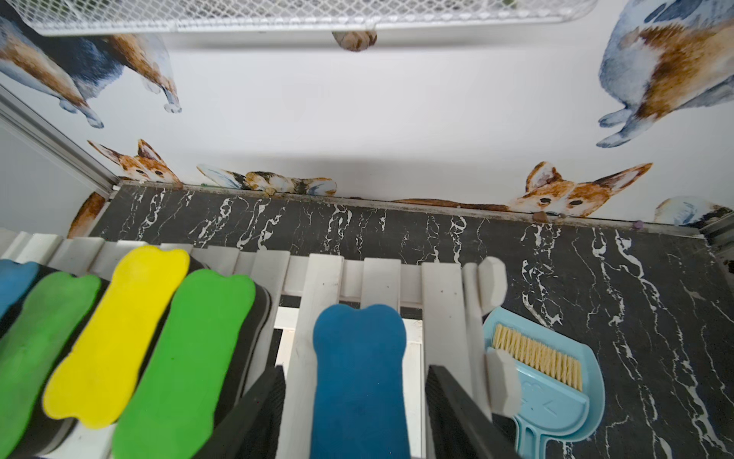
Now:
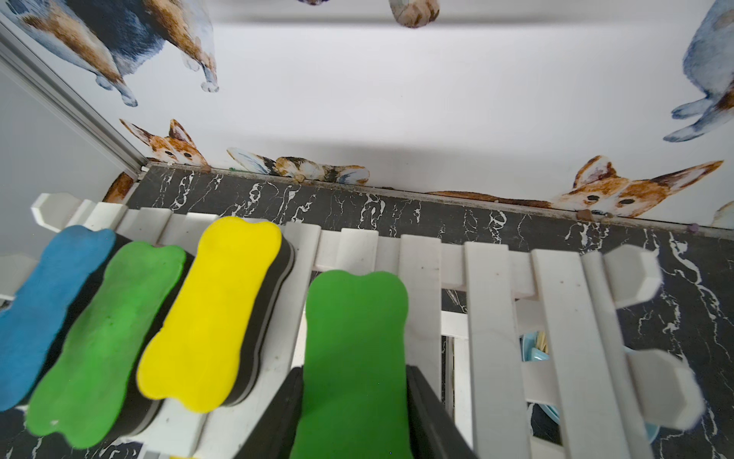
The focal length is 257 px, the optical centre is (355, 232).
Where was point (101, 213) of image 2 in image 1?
[35, 244]
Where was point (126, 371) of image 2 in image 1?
[33, 394]
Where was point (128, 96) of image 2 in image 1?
[93, 118]
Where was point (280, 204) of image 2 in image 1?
[250, 218]
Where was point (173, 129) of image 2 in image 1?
[142, 148]
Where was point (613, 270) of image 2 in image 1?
[481, 279]
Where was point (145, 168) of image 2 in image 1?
[116, 187]
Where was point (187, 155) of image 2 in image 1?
[158, 173]
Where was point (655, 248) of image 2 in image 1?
[602, 245]
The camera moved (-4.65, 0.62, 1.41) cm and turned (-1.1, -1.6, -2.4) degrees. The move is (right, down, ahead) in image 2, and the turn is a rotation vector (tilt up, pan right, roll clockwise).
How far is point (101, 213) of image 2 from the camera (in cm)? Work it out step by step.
Same point in image 1: (35, 244)
Lens distortion: small
Corrected for the turn = (35, 244) rotated by (1.1, 1.6, 2.4) degrees = (53, 226)
Parallax in x = 53 - 101 = -48 px
Pixels from centre = 53 - 355 = -302 px
Depth = (focal length * move right - pixels from centre * move ahead) / parallax = (257 * (-4.65) - (-302) * 1.41) / (-48) = (-1195.05 - (-425.82)) / (-48) = -769.23 / (-48) = 16.0 cm
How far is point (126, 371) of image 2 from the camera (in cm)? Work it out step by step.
Same point in image 1: (33, 394)
Lens distortion: small, but non-square pixels can throw off triangulation
Estimated depth ~ 9.6 cm
